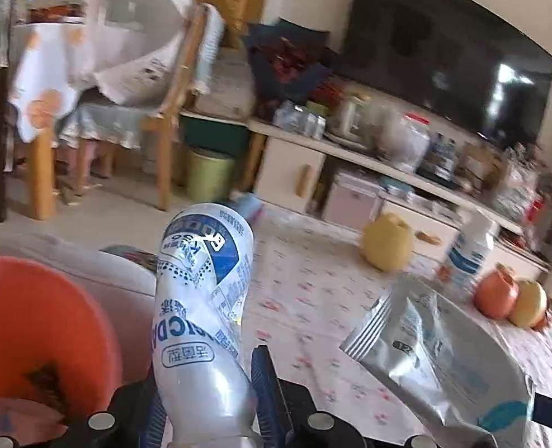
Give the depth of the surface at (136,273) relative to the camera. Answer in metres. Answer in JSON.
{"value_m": 0.29}
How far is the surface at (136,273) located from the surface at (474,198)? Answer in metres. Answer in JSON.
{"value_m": 1.71}
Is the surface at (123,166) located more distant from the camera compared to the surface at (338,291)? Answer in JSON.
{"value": true}
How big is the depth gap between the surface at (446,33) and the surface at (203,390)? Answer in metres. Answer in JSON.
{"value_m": 1.30}
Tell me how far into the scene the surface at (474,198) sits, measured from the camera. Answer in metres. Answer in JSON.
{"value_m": 1.54}
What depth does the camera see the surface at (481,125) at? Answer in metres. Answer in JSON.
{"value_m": 1.53}
